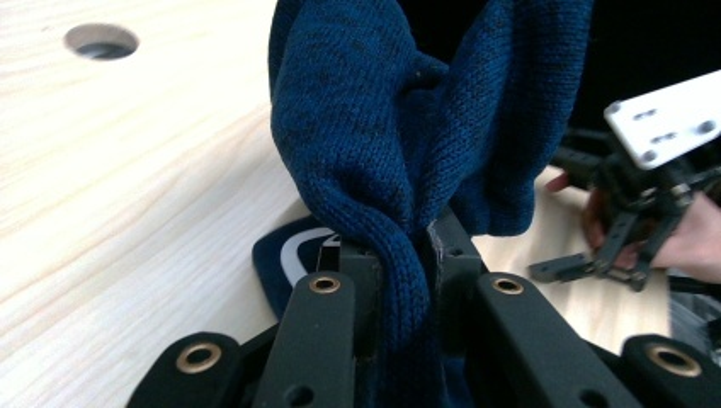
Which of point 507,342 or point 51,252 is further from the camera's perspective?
point 51,252

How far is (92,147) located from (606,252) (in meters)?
0.36

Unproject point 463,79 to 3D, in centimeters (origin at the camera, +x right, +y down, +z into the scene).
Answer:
(2.4, -3.0, 8.7)

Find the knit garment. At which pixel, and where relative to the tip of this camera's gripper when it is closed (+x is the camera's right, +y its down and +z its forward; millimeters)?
[383, 128], offset (-4, -26, -25)

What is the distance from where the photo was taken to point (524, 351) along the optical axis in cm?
5.5

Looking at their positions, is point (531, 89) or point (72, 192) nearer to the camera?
point (531, 89)

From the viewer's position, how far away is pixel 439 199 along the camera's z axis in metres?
0.09

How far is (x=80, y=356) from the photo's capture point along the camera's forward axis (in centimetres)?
17.6

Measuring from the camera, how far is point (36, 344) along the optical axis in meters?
0.17

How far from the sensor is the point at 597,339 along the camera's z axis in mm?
279

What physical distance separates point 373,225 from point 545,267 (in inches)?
9.46

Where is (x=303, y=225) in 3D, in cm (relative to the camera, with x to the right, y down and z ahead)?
(-3.9, 1.4, 25.1)

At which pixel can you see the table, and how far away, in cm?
(128, 196), 23.0 cm

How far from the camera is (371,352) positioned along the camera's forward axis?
0.08 meters

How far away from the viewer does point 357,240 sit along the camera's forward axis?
86 mm

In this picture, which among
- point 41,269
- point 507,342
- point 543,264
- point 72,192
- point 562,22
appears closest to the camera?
point 507,342

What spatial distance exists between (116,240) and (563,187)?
14.03 inches

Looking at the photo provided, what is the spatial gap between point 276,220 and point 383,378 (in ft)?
0.61

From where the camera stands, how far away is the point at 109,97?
0.884 feet
